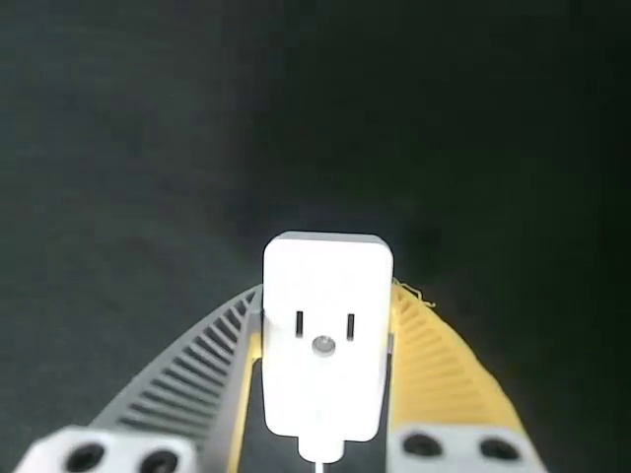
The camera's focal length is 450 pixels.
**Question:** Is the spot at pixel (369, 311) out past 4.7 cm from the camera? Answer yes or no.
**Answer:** Yes

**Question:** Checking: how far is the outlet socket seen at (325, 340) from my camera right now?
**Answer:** About 10.8 cm

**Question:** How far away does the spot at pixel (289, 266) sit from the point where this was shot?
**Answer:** About 10.3 cm

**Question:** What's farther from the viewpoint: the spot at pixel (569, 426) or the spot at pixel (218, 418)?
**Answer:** The spot at pixel (569, 426)

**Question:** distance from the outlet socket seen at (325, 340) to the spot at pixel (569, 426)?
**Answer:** About 9.4 cm

